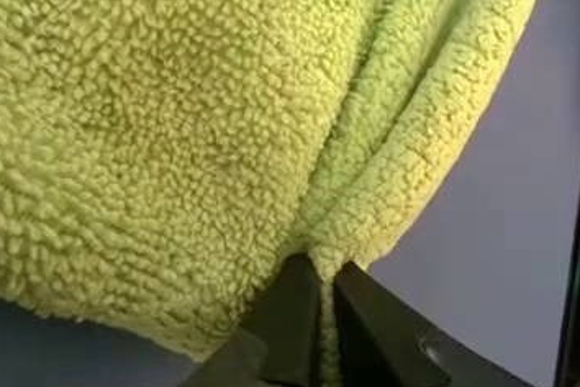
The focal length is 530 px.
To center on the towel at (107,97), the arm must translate left.
